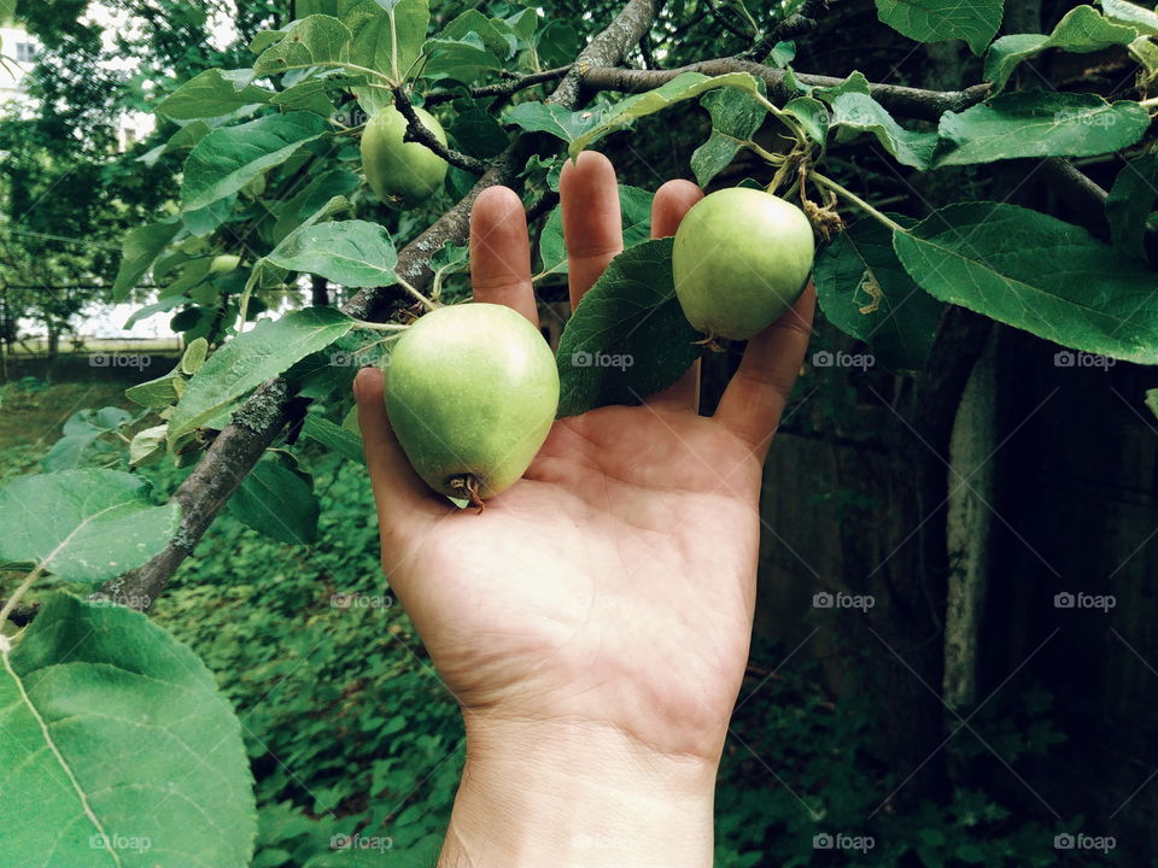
For the apple held between fingers @ [472, 397] versus the green leaf @ [660, 101], closer to the camera is the green leaf.
The estimated width of the apple held between fingers @ [472, 397] is 56 millimeters.
